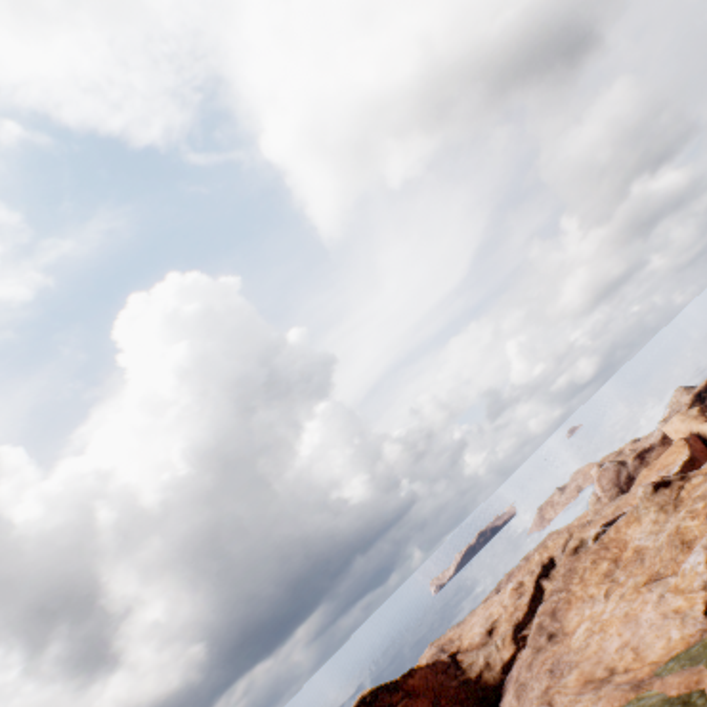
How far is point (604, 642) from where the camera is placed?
36581mm

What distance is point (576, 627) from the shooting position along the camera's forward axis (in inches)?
1809

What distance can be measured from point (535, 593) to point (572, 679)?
35585 mm

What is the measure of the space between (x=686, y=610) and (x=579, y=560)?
26.5m

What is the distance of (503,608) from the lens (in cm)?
7379

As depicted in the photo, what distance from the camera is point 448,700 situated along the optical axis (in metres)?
54.8

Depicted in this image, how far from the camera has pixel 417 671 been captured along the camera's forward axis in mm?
57731

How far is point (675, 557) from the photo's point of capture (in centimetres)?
3881

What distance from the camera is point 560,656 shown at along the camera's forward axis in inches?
1590

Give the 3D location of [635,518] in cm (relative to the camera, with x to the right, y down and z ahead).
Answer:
(2846, 1677, 5677)

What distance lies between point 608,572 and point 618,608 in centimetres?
1254

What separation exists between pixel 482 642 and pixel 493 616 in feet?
17.2

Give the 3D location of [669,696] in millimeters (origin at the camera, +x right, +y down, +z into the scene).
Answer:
(14140, 15359, 24319)

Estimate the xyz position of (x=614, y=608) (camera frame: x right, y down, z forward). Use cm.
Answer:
(1872, 1833, 4000)

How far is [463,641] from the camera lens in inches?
2915

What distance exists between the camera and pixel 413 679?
56.9 metres
